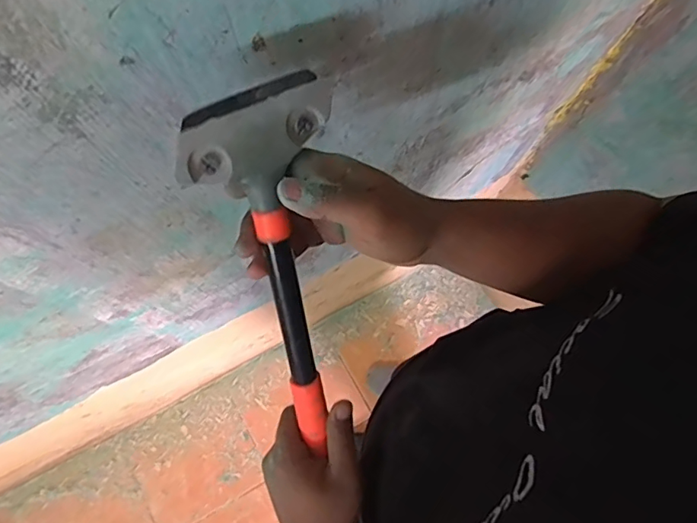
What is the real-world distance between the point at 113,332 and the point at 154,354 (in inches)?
7.69

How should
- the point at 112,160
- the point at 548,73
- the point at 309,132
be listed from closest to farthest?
the point at 309,132, the point at 112,160, the point at 548,73

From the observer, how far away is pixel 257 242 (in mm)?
324

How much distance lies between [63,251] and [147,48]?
214 millimetres

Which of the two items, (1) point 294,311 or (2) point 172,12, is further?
(1) point 294,311

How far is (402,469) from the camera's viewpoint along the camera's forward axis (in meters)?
0.401

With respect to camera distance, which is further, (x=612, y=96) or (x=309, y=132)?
(x=612, y=96)

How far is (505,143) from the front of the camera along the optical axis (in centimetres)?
74.7

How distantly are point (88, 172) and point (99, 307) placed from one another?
0.820 feet

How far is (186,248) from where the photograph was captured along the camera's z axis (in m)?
0.525

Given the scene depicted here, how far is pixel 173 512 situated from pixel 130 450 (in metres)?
0.190

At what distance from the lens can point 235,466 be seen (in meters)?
1.307

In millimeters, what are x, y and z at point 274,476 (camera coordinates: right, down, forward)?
(-56, 164, 387)

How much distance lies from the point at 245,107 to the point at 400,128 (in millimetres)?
271

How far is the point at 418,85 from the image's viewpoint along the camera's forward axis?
0.465 metres

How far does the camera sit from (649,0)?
0.536 m

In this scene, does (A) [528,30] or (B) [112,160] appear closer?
(B) [112,160]

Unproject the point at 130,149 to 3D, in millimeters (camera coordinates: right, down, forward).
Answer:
(-147, -75, 342)

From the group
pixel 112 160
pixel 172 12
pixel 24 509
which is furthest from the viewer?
pixel 24 509

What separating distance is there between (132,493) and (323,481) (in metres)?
1.120

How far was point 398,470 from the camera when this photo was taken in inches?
15.81

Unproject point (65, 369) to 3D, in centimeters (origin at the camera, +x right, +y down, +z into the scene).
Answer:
(-38.0, 14.4, 68.2)

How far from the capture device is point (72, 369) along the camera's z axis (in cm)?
69.5
